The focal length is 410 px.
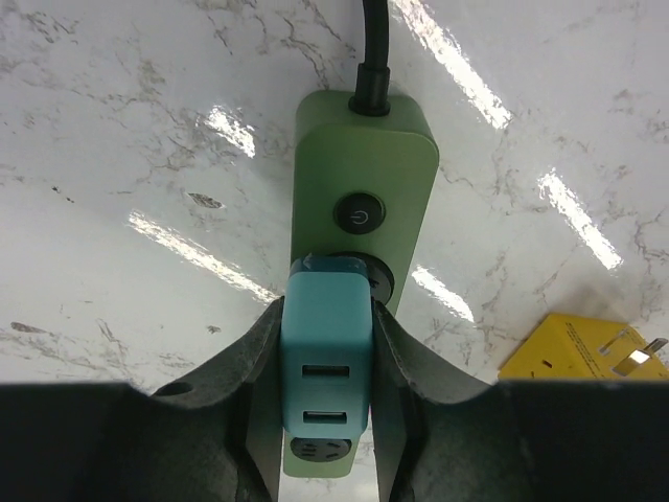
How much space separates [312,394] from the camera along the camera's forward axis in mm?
121

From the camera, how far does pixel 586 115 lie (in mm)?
151

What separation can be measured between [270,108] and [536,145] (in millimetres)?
103

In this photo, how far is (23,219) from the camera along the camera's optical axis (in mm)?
165

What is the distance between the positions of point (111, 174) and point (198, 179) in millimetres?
32

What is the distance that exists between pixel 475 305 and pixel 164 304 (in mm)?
160

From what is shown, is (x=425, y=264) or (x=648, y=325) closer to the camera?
(x=425, y=264)

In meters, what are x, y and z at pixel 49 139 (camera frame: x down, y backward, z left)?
(-0.040, -0.145, 0.101)

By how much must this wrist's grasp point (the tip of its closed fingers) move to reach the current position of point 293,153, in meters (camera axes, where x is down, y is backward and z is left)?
(-0.058, -0.005, 0.013)

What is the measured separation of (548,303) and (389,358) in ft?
0.532

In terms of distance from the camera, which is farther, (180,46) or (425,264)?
(425,264)

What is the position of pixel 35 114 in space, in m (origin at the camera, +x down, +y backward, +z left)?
(-0.047, -0.139, 0.102)

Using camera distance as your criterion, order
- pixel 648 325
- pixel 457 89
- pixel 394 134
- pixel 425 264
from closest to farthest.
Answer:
1. pixel 394 134
2. pixel 457 89
3. pixel 425 264
4. pixel 648 325

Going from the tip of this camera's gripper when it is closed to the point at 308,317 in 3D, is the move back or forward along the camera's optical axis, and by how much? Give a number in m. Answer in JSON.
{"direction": "back", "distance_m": 0.029}

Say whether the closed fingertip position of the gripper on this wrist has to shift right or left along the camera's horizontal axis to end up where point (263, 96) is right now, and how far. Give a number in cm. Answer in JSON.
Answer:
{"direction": "left", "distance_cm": 2.2}

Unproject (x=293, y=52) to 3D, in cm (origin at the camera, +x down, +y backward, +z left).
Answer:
(-6.4, -13.2, 1.3)

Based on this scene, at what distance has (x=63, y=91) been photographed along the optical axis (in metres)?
0.135

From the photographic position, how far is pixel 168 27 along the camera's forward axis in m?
0.125

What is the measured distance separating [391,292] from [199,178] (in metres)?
0.087

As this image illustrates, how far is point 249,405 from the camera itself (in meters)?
0.064

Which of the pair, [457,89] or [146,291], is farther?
[146,291]

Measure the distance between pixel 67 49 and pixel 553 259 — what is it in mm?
215

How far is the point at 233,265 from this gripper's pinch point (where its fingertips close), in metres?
0.060

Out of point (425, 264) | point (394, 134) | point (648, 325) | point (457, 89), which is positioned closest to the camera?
point (394, 134)

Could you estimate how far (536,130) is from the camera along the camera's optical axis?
0.154m

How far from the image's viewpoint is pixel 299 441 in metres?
0.235

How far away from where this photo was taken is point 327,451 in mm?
246
